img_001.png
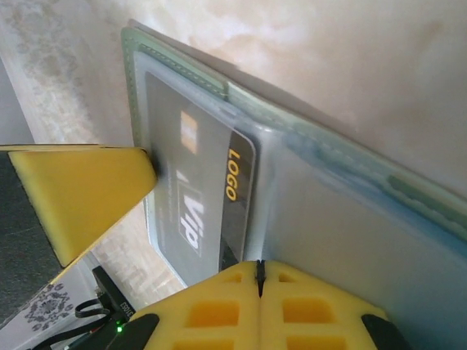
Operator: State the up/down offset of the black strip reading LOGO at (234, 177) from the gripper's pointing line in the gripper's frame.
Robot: Up 1.1 inches.
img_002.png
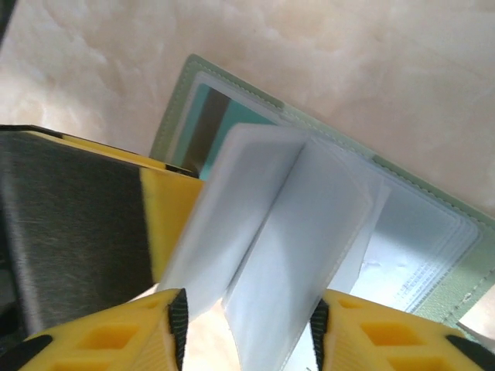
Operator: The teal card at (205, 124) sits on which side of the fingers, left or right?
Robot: Left.
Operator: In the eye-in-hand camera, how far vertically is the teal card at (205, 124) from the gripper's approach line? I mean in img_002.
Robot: Up 1.3 inches.
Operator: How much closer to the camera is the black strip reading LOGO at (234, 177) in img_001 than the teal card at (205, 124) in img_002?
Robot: 2.5 inches.
